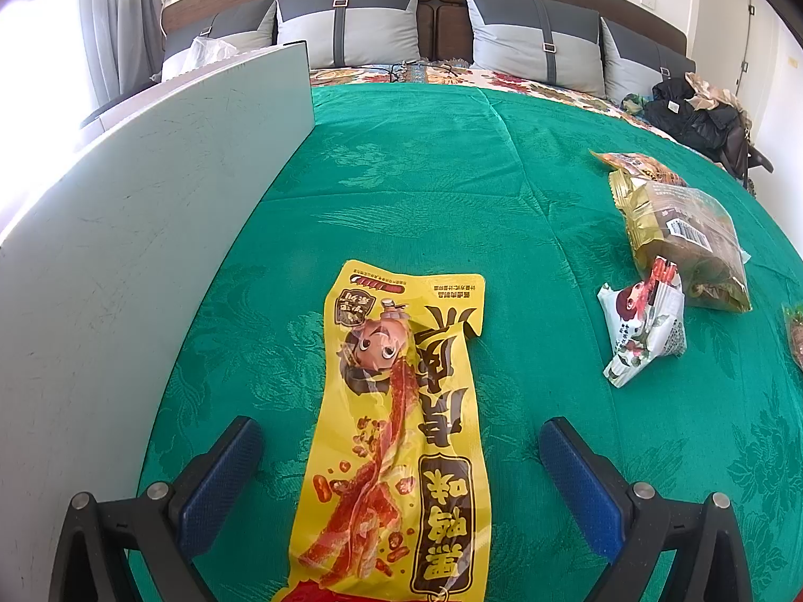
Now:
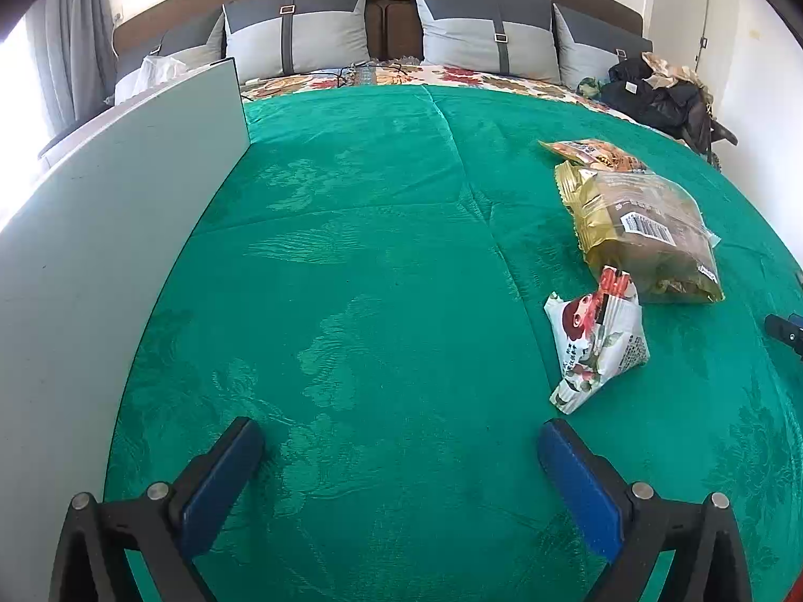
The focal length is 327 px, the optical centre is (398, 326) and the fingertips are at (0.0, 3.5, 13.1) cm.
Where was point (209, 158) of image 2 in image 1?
[281, 131]
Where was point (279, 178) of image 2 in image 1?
[348, 158]
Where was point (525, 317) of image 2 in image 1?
[581, 301]
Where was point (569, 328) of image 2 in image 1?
[622, 311]
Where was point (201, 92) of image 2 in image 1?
[273, 69]
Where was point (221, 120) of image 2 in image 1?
[292, 97]
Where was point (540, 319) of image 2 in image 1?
[593, 304]
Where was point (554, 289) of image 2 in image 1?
[606, 281]
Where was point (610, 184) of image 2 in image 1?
[658, 193]
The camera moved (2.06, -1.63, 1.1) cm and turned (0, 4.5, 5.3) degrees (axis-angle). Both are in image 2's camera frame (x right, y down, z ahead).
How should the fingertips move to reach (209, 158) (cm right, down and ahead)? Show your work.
Match in image 1: (281, 131)
Lens distortion: too large to triangulate
Depth: about 19.8 cm
Right of the camera: about -14.6 cm
Down from the camera: about -13.1 cm
Offset = (right, down, depth) - fingertips = (-14.6, -13.1, 19.8) - (0.0, 3.5, 13.1) = (-14.6, -16.6, 6.7) cm
Between the fingers? no
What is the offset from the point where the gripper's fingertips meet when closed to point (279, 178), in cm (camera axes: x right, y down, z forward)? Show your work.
Match in image 1: (348, 158)
Lens distortion: too large to triangulate
Depth: about 22.4 cm
Right of the camera: about -9.3 cm
Down from the camera: about -11.6 cm
Offset = (right, down, depth) - fingertips = (-9.3, -11.6, 22.4) - (0.0, 3.5, 13.1) = (-9.3, -15.1, 9.3) cm
Between the fingers? no
